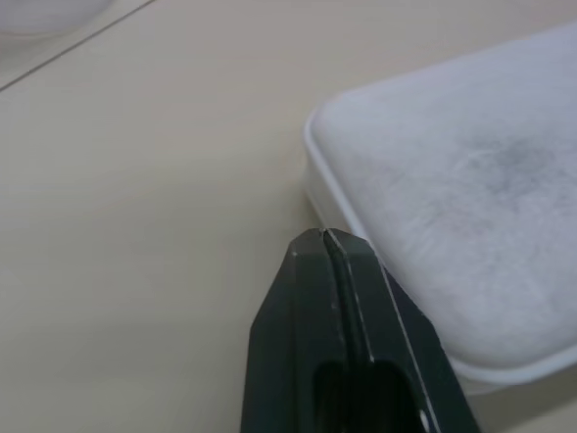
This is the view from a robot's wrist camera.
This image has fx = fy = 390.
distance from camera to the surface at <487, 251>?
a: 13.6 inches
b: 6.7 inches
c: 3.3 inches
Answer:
c
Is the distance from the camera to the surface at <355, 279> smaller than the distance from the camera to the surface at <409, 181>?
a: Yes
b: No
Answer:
a
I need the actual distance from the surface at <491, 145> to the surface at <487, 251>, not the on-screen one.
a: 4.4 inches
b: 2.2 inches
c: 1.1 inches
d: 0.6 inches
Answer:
c
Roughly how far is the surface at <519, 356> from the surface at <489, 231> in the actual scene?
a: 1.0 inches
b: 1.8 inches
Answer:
a
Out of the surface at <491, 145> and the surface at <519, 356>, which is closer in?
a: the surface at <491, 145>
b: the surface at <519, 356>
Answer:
b
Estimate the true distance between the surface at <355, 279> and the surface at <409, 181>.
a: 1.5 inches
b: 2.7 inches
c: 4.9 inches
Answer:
a
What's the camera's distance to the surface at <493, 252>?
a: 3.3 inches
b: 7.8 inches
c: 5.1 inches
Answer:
a
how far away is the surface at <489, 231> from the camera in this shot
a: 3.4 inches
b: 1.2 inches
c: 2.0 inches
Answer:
a
